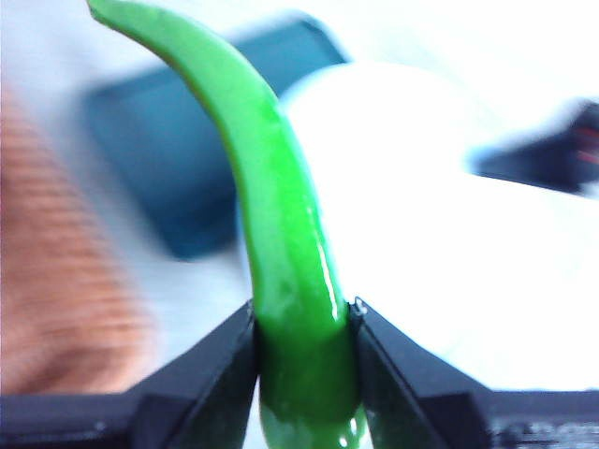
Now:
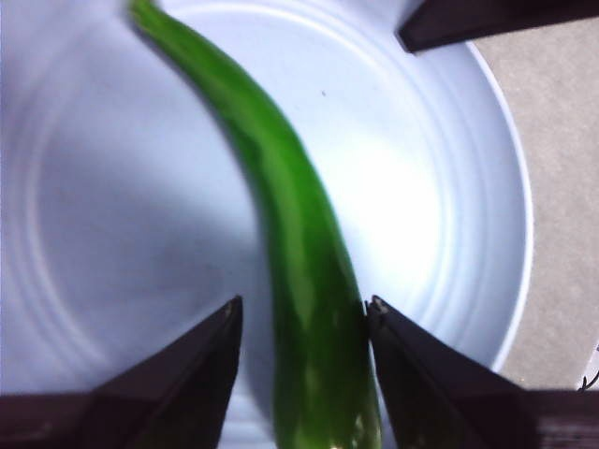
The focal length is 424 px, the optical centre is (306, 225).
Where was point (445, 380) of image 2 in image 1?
on the gripper
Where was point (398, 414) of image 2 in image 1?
on the gripper
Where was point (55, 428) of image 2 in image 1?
on the gripper
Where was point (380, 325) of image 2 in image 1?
on the gripper
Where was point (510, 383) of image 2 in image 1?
on the gripper
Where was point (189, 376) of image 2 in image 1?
on the gripper
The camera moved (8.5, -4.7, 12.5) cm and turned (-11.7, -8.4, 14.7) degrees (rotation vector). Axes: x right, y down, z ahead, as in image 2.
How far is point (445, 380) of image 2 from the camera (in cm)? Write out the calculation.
Same point in image 1: it moves with the camera, so can't triangulate
Depth by eye ≈ 8.3 cm
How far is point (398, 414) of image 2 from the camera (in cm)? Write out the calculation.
Same point in image 1: it moves with the camera, so can't triangulate
Depth by eye ≈ 10.6 cm
